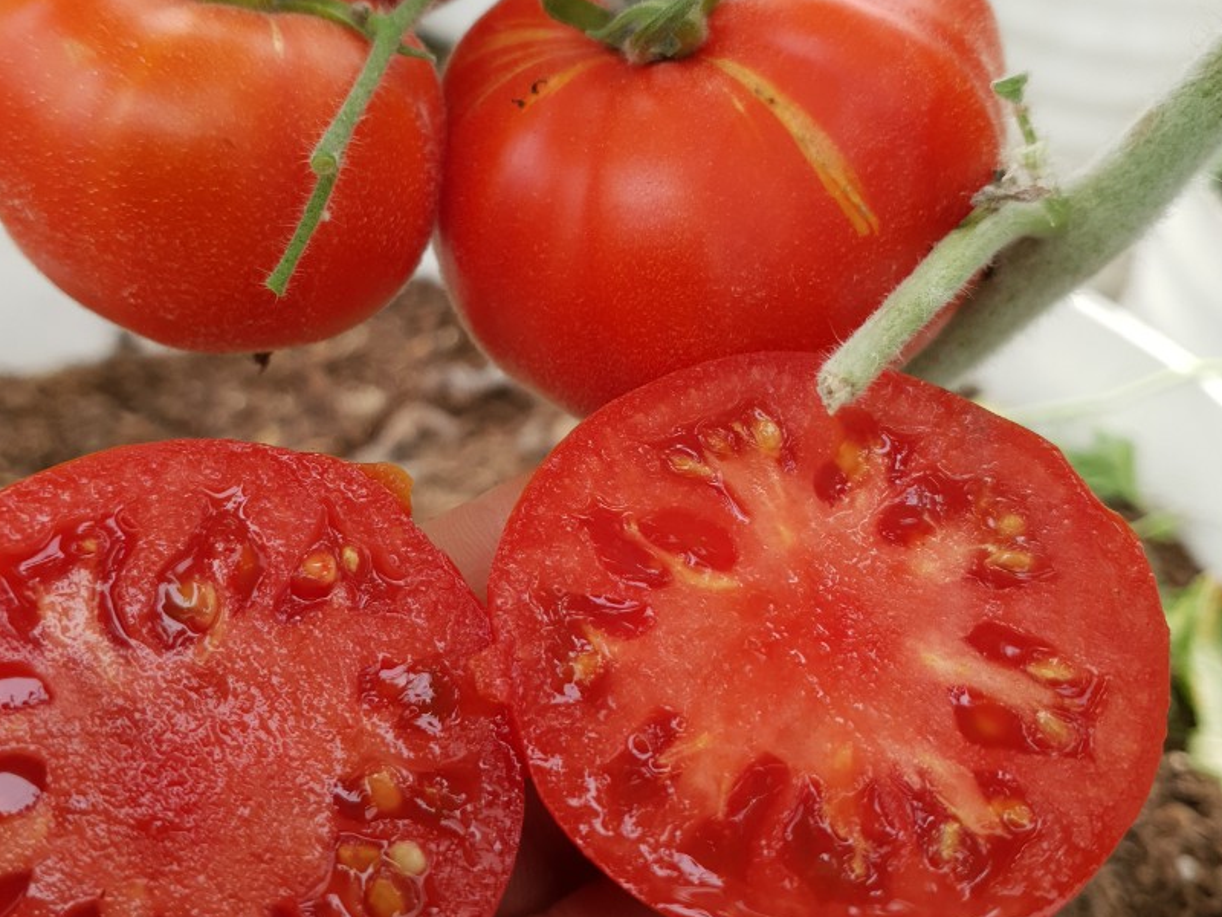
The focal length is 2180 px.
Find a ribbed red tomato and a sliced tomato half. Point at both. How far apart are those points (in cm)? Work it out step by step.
Ribbed red tomato: at (720, 147), depth ≈ 24.6 cm
Sliced tomato half: at (830, 662), depth ≈ 24.7 cm
Offset in the image plane ≈ 5.9 cm
Depth offset = 24.7 − 24.6 = 0.1 cm
Total distance = √(offset in the image plane² + depth offset²) = √(5.9² + 0.1²) = 5.9 cm
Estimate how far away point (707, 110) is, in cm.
24.8
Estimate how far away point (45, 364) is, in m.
0.394
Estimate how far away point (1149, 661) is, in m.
0.247
